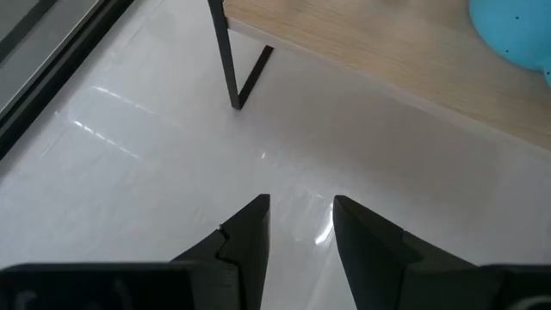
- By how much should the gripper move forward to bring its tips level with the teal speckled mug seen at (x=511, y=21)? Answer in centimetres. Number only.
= 9.4
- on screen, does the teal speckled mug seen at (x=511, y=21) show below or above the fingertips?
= above
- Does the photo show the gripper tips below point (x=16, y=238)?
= no
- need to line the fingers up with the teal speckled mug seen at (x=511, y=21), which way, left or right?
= right
